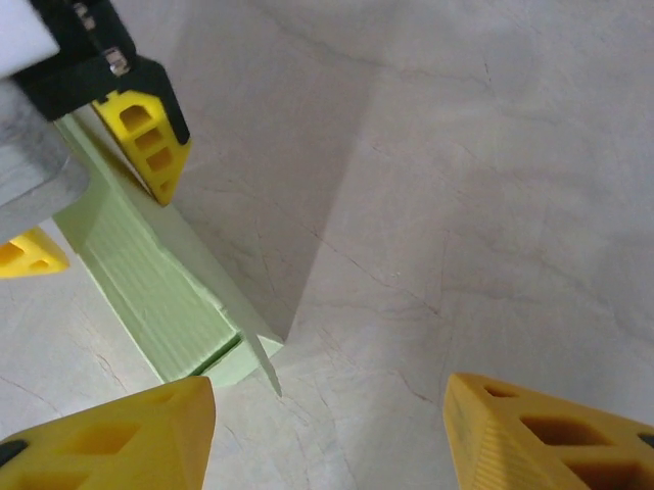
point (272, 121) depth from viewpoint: 309mm.
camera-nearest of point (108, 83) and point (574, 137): Point (108, 83).
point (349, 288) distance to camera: 270mm.
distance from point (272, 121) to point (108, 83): 184mm.
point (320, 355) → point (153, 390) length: 183mm.
